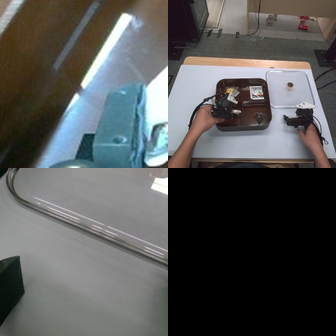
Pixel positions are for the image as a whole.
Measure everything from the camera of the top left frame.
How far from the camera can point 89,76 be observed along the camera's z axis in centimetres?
13.9

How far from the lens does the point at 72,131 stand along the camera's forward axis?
13.6 centimetres

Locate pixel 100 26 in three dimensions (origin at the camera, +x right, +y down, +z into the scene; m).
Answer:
(0.007, -0.021, 0.141)

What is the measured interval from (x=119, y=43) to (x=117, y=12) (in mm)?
12

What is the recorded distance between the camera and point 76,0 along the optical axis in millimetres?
126

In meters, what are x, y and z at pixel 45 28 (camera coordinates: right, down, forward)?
(-0.011, -0.017, 0.116)

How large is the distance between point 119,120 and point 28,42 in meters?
0.042

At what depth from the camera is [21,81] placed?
121 mm

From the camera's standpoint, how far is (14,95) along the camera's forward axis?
0.123m

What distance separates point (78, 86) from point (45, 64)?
1.5cm

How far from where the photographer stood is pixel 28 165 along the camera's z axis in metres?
0.137

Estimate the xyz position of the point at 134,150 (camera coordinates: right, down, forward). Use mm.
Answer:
(11, 14, 77)

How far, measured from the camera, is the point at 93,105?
137 millimetres

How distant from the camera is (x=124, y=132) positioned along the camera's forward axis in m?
0.077

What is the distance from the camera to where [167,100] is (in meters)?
0.091
